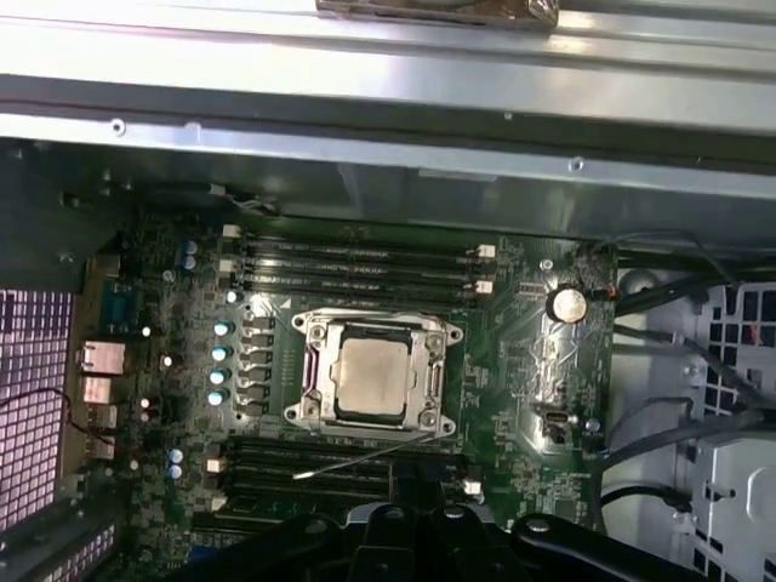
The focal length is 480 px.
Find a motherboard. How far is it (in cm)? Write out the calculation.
Pixel: (303, 354)
Endpoints: (114, 394), (605, 413)
Span in pixels = √((605 − 114)² + (413 − 394)²) = 491 px
Physical span ≈ 29.3 cm
Depth = focal length × physical span ÷ span in pixels = 480 × 29.3 ÷ 491 = 28.6 cm
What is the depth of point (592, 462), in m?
0.292
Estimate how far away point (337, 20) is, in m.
0.322
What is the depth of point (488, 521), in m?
0.112
